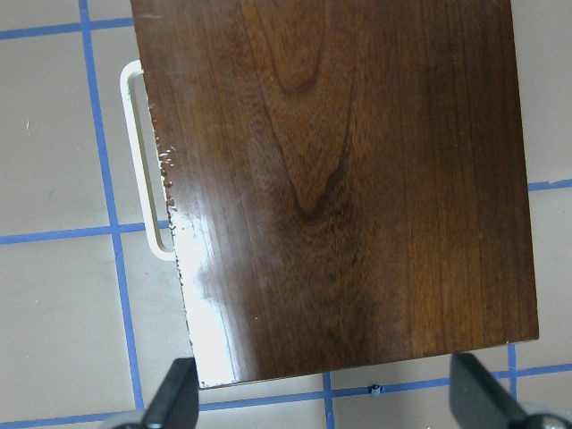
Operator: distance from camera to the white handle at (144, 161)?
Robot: In camera coordinates, the white handle at (144, 161) has a depth of 0.357 meters.
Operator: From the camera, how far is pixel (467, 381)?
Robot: In this image, the depth of pixel (467, 381) is roughly 0.130 meters.
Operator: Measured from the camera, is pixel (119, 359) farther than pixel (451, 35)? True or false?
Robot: True.
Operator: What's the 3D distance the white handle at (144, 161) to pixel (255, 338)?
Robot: From the white handle at (144, 161) to pixel (255, 338) it is 0.177 meters.
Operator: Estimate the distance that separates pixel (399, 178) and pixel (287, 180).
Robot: The straight-line distance between pixel (399, 178) and pixel (287, 180) is 0.082 meters.
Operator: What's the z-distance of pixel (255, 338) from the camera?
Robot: The picture puts pixel (255, 338) at a depth of 0.310 meters.
